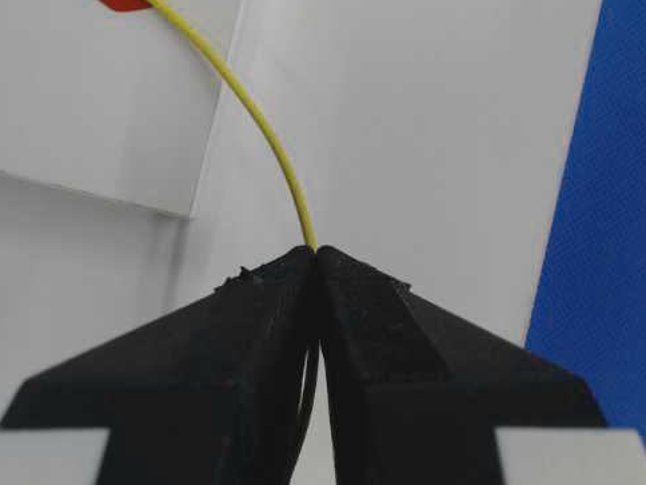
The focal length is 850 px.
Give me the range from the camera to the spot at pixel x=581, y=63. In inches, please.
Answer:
Somewhere near 8.8in.
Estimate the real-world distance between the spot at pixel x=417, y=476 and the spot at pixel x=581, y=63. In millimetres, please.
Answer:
That's roughly 180mm.
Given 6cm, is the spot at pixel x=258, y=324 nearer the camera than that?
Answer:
No
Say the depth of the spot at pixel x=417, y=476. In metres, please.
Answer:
Looks like 0.067m.
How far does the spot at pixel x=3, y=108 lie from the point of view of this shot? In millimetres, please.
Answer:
Estimated at 186mm.
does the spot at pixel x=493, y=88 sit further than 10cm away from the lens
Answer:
Yes
